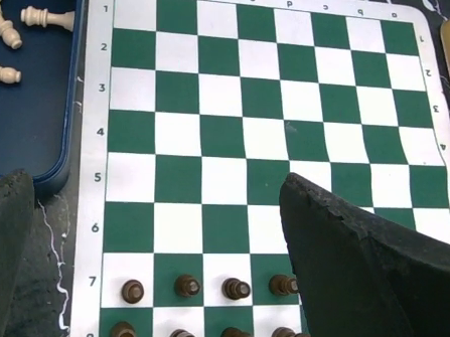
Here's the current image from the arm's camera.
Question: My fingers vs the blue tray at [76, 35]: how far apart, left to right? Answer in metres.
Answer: left 0.057

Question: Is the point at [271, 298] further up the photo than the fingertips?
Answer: no

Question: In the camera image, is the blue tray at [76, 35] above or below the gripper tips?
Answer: above

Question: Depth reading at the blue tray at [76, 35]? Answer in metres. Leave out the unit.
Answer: 0.299

